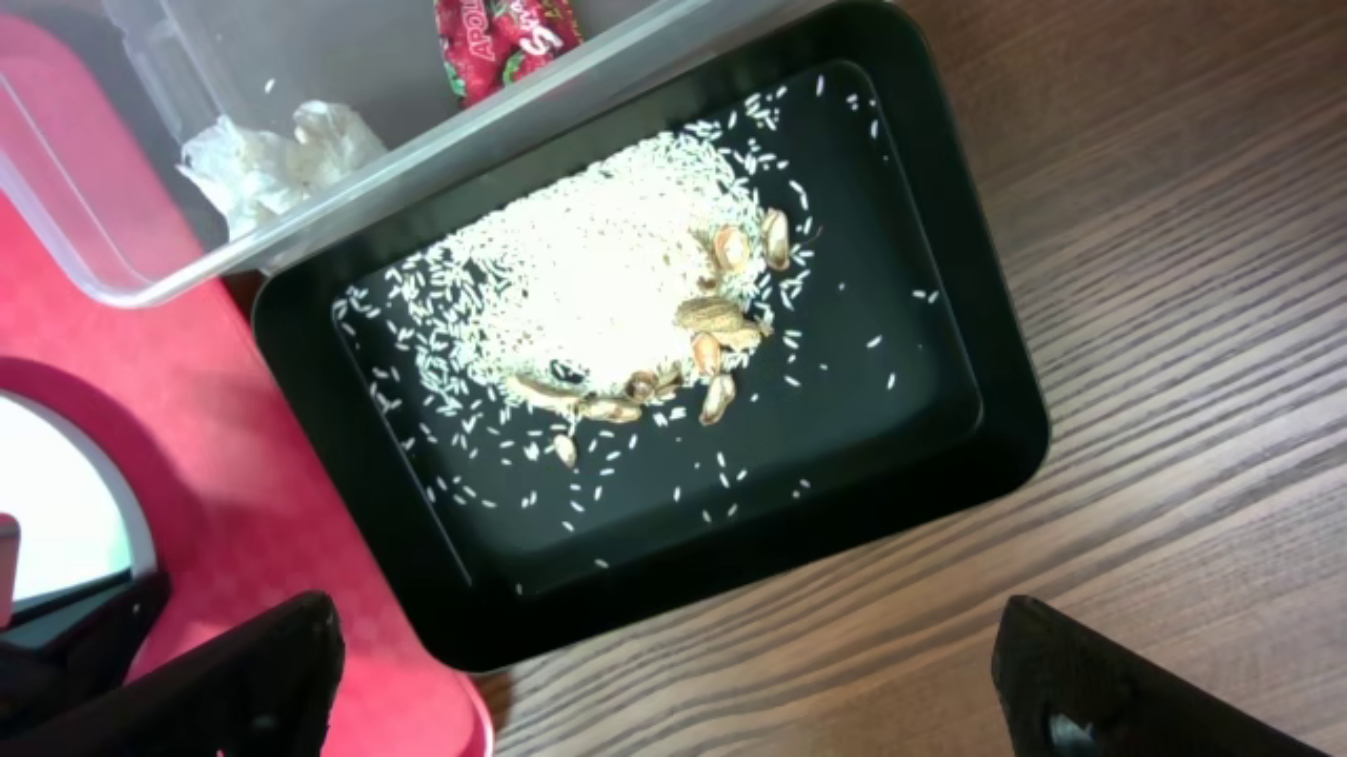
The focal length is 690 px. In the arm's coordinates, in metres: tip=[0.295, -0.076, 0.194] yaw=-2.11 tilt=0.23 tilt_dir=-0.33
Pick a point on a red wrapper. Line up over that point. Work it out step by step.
Red wrapper: at (501, 34)
Going straight down, the gripper lands at: (692, 363)
Gap right in the image: about -0.074 m
Gap up in the image: about 0.128 m
Image right, in the arm's axes = (cos(yaw), sin(yaw)) = (cos(-2.11), sin(-2.11)) = (-0.513, -0.858)
Image up, in the arm's axes = (-sin(yaw), cos(yaw)) = (0.858, -0.513)
Move = gap right * image right + gap up * image up = -0.074 * (-0.513, -0.858) + 0.128 * (0.858, -0.513) = (0.148, -0.002) m
Target = tip + move = (0.295, -0.076) + (0.148, -0.002) = (0.443, -0.078) m
Distance to move = sqrt(0.148^2 + (-0.002)^2) = 0.148 m
Lined up before moving (within 0.02 m)? 0.148 >= 0.02, so no
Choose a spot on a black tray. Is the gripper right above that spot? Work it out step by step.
Black tray: at (512, 587)
Going straight down, the gripper lands at: (692, 363)
Gap right in the image: about -0.083 m
Gap up in the image: about -0.112 m
Image right, in the arm's axes = (cos(yaw), sin(yaw)) = (cos(-2.11), sin(-2.11)) = (-0.513, -0.858)
Image up, in the arm's axes = (-sin(yaw), cos(yaw)) = (0.858, -0.513)
Move = gap right * image right + gap up * image up = -0.083 * (-0.513, -0.858) + (-0.112) * (0.858, -0.513) = (-0.054, 0.129) m
Target = tip + move = (0.295, -0.076) + (-0.054, 0.129) = (0.241, 0.053) m
Distance to move = sqrt((-0.054)^2 + 0.129^2) = 0.140 m
Lined up (within 0.02 m)? 0.140 >= 0.02, so no
